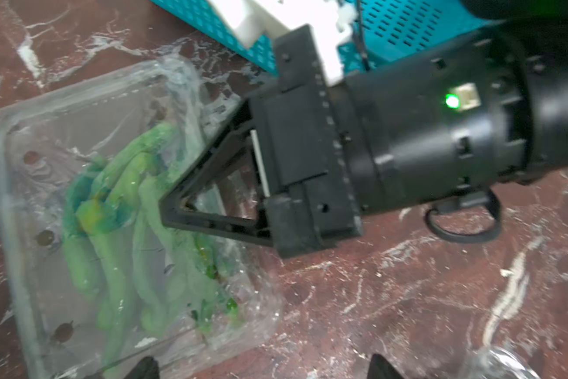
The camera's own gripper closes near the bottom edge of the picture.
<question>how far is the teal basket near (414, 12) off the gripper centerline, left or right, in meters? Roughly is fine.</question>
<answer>0.17 right</answer>
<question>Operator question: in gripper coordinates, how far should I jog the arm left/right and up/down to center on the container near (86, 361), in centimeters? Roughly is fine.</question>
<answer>12 left / 9 down</answer>
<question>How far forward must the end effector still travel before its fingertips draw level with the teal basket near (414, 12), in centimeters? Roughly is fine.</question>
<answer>31</answer>
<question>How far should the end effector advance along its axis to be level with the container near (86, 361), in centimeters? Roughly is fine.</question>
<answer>7</answer>
